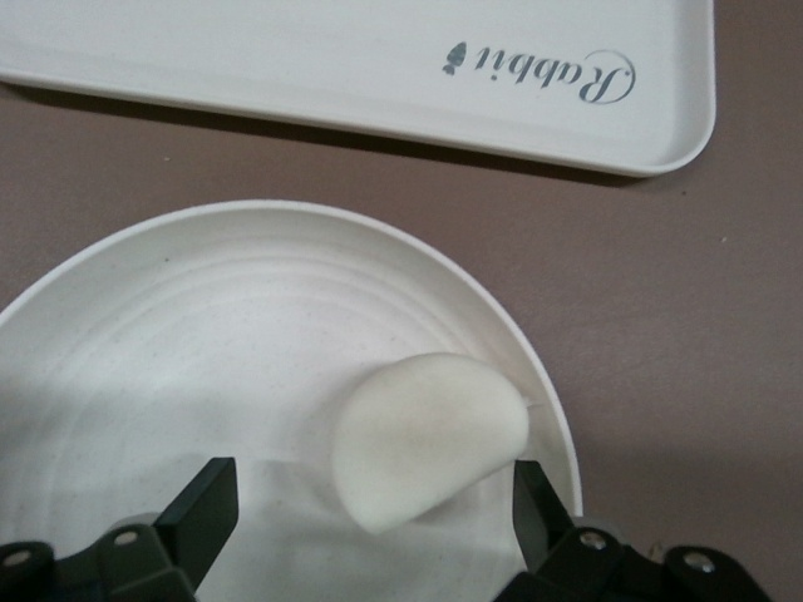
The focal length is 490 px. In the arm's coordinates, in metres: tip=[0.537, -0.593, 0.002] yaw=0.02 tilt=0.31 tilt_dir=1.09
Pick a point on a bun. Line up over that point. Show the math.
Bun: at (427, 439)
Going straight down, the gripper lands at: (374, 490)
Error right in the picture ≈ 0.012 m
Error up in the picture ≈ 0.019 m
Picture right, in the arm's axes = (cos(yaw), sin(yaw)) = (cos(0.02), sin(0.02)) = (1.000, 0.020)
Picture up, in the arm's axes = (-sin(yaw), cos(yaw)) = (-0.020, 1.000)
Move = error right * picture right + error up * picture up = 0.012 * (1.000, 0.020) + 0.019 * (-0.020, 1.000) = (0.012, 0.019) m
New position = tip + move = (0.537, -0.593) + (0.012, 0.019) = (0.549, -0.574) m
Distance to move = sqrt(0.012^2 + 0.019^2) = 0.022 m
Lined up before the move (within 0.02 m)? 0.022 >= 0.02, so no
